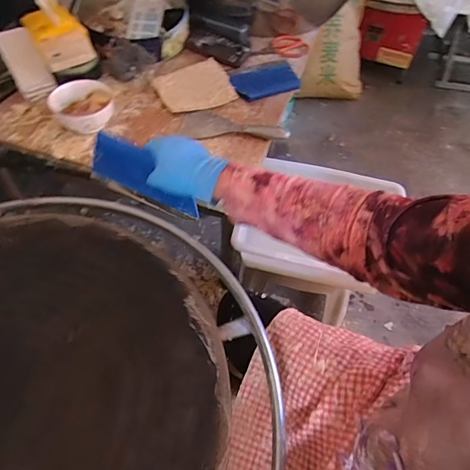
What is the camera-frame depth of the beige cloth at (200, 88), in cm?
86.5
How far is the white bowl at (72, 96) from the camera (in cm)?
76.4
